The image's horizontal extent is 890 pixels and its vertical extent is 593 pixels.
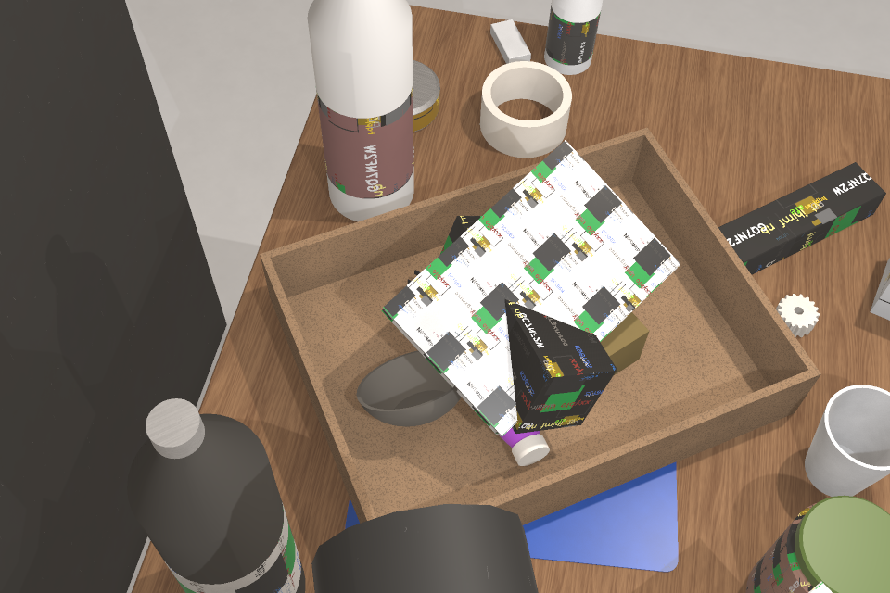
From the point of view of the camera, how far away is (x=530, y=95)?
3.696 feet

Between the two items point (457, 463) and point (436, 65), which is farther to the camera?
point (436, 65)

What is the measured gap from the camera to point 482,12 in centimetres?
248.5

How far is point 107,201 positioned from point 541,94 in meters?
0.620

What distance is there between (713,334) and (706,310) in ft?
0.088

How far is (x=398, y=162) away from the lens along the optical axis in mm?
973

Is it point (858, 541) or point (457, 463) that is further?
point (457, 463)

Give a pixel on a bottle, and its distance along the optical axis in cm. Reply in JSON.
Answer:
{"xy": [212, 504], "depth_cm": 60.4}

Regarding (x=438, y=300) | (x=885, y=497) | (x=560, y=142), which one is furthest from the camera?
(x=560, y=142)

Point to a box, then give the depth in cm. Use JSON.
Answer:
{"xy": [803, 218], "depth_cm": 100.3}

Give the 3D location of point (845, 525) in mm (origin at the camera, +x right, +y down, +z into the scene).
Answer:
(286, 164, 729)

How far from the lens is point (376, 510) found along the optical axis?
869 millimetres

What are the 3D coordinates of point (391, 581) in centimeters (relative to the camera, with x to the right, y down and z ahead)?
(-2.4, 12.9, 46.1)

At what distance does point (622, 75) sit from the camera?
1154 millimetres

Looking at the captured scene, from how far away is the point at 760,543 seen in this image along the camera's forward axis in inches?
33.95

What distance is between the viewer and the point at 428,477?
88.6 cm

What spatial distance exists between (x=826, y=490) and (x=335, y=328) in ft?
1.513

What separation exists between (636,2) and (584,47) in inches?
58.95

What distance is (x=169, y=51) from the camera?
2.396 meters
